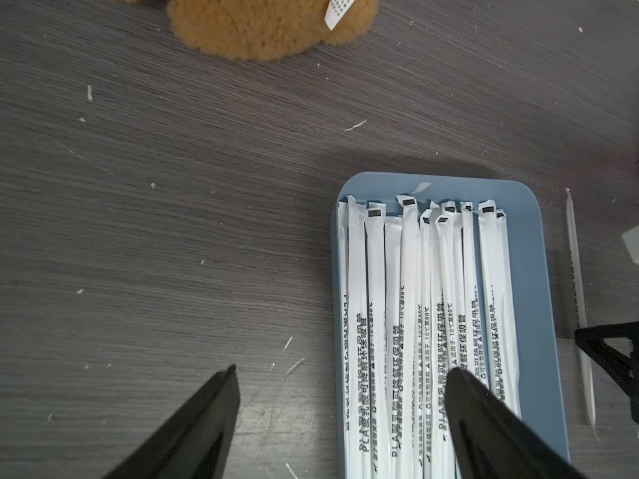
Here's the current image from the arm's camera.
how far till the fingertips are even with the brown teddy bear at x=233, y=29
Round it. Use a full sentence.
The forward distance from the fingertips along the gripper's axis to the brown teddy bear at x=233, y=29 is 0.16 m.
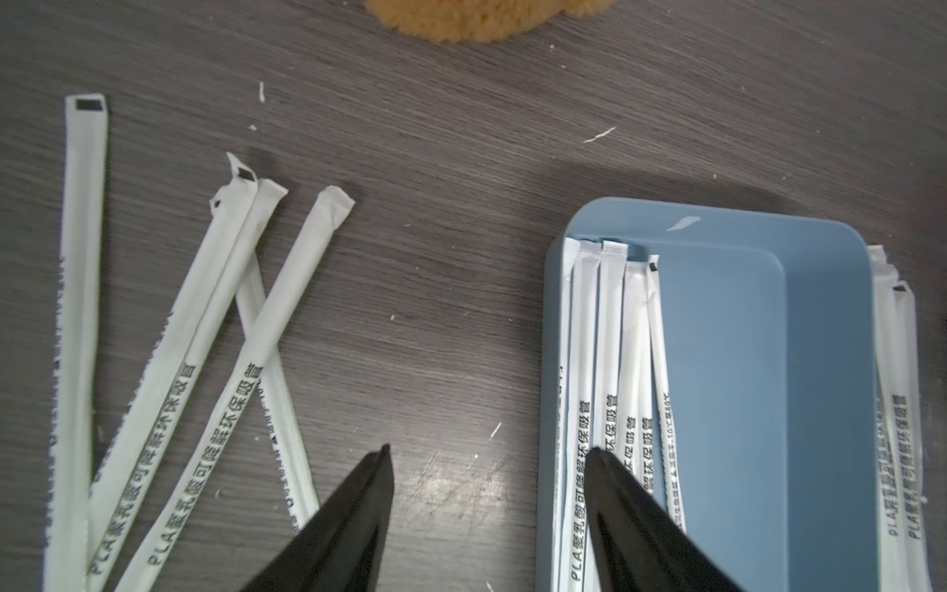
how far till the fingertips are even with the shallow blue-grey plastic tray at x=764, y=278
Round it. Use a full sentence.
The forward distance from the fingertips along the gripper's axis to the shallow blue-grey plastic tray at x=764, y=278 is 0.13 m.
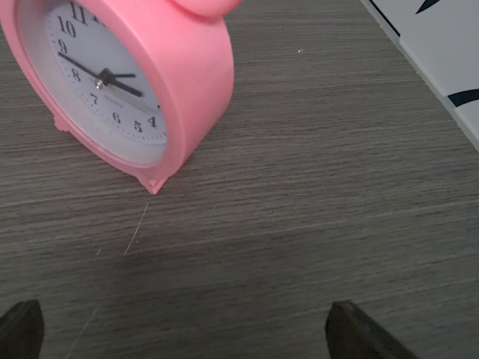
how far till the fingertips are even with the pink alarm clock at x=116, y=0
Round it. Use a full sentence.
The forward distance from the fingertips along the gripper's axis to the pink alarm clock at x=116, y=0 is 0.03 m.
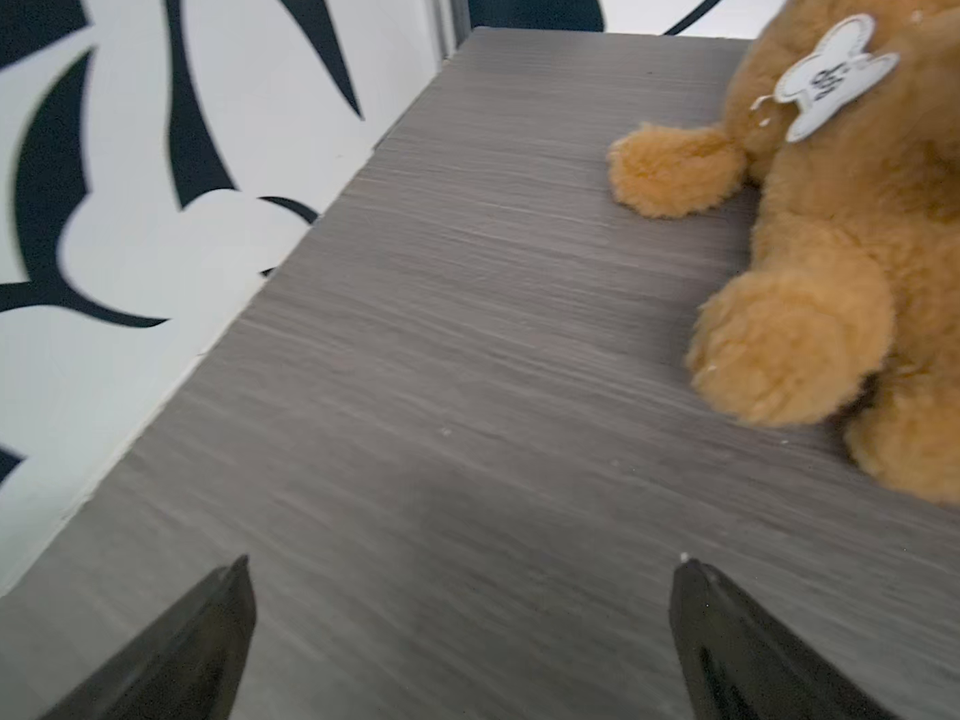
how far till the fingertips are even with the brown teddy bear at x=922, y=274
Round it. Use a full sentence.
The forward distance from the fingertips along the gripper's axis to the brown teddy bear at x=922, y=274 is 0.07 m.
